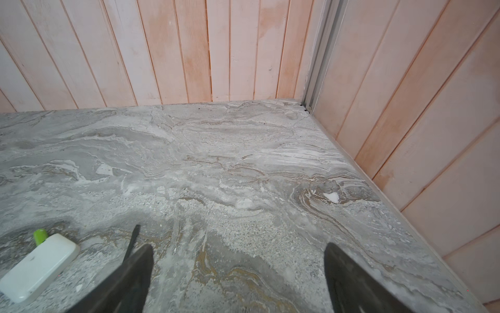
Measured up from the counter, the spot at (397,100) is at 8.9 centimetres.
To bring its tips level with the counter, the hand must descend 11.0 centimetres.
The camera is 21.0 centimetres above the counter.
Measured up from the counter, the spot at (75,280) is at 0.0 centimetres.
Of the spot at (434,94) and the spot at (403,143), the spot at (403,143) is lower.
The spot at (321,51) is 10.9 centimetres above the counter.
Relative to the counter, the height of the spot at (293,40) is 12.9 centimetres.
